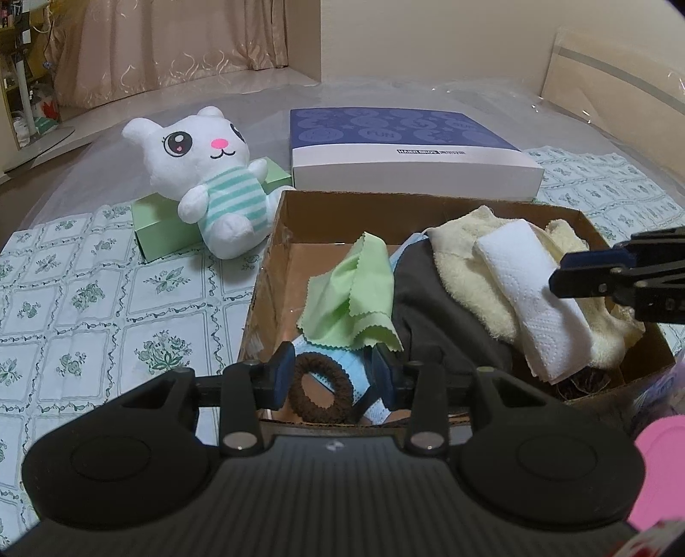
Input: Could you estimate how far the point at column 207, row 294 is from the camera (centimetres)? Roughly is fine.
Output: approx. 28 centimeters
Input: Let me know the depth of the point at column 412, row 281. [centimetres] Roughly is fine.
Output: approx. 23 centimeters
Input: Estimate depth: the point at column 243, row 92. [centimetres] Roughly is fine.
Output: approx. 101 centimeters
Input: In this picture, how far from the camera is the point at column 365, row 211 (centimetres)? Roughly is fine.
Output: approx. 30 centimeters
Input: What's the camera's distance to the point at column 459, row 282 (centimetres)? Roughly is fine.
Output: approx. 21 centimeters
